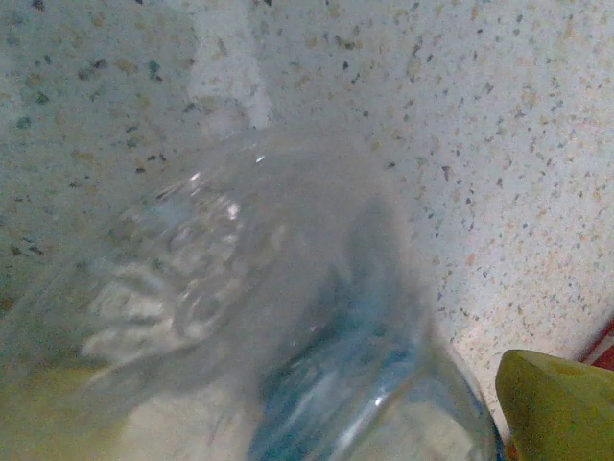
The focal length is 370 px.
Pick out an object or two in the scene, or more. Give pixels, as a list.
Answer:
- clear blue-tinted bottle [289, 318]

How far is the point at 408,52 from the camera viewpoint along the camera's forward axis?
92 mm

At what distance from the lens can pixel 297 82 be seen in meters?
0.083

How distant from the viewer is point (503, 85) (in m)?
0.109

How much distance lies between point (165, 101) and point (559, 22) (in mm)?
115

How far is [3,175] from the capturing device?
2.64 inches

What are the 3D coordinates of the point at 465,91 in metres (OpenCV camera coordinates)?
(0.045, -0.039, 0.104)

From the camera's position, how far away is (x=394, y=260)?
0.384 feet

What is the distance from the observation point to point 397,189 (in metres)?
0.107

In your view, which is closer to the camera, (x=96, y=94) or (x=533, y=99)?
(x=96, y=94)

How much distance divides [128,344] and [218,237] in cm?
3.3

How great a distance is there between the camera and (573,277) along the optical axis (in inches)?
6.69

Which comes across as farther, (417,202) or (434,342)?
(434,342)

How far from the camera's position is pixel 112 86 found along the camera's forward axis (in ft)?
0.226

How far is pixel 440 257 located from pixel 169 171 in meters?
0.091

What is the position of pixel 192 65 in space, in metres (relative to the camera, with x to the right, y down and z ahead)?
(-0.023, -0.032, 0.073)

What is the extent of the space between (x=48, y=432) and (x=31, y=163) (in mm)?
49

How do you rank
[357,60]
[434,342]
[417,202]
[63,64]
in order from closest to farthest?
[63,64]
[357,60]
[417,202]
[434,342]
